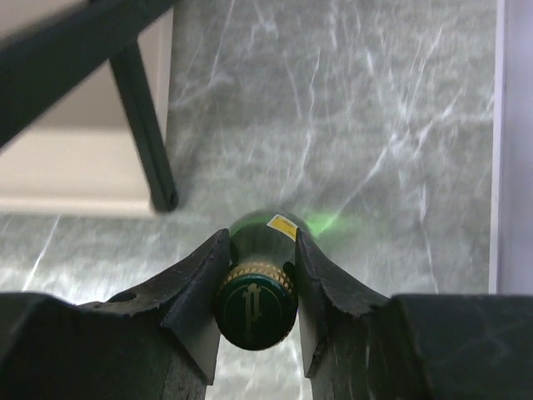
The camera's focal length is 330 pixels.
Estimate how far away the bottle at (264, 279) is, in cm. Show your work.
Actual size ≈ 2.3 cm
Edge pixels: (227, 274), (294, 284)
Size in pixels = √((294 - 227)² + (284 - 274)²) = 68 px
Depth = focal length · actual size / size in pixels = 330 · 2.3 / 68 = 11.2 cm
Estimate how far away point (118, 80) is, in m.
0.211
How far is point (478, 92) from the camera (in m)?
0.289
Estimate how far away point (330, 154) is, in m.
0.295
